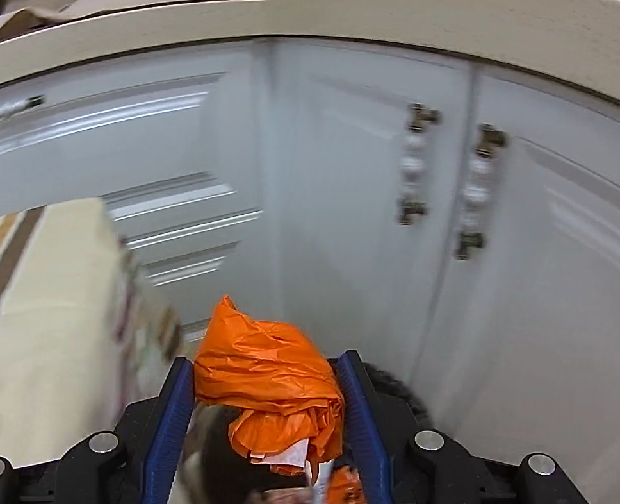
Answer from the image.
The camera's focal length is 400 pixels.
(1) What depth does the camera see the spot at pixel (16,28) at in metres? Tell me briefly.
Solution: Close to 0.402 metres.
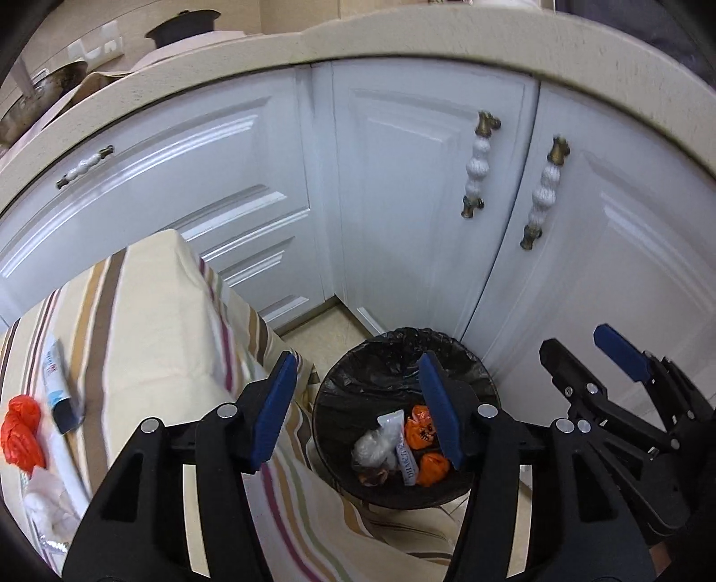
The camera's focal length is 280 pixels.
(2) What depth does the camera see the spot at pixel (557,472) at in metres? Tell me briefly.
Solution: Close to 0.046 metres.
